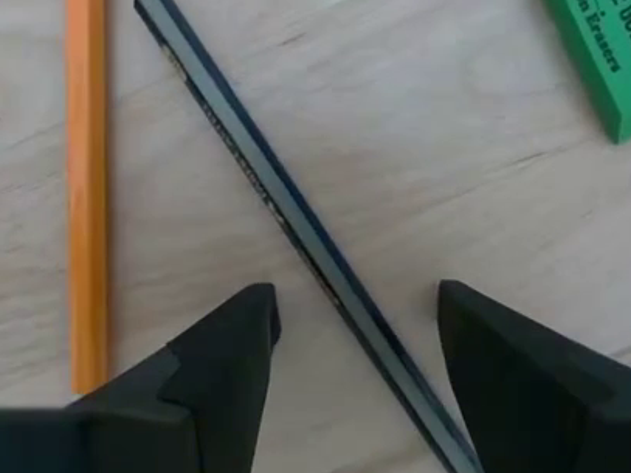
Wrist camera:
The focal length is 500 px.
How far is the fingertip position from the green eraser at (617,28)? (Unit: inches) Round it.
3
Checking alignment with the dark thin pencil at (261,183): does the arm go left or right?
left
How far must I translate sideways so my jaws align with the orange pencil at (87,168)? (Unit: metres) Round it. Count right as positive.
-0.05
